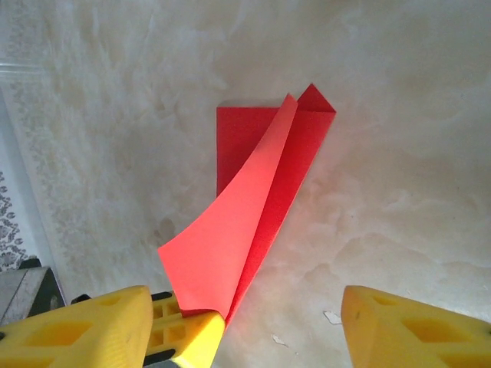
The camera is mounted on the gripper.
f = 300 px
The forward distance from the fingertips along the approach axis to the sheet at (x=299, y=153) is 3in.
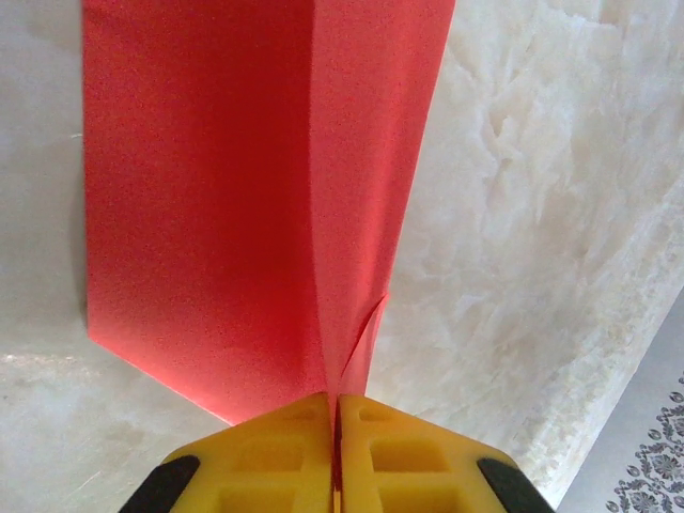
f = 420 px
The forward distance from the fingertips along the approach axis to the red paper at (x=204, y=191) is 1in.
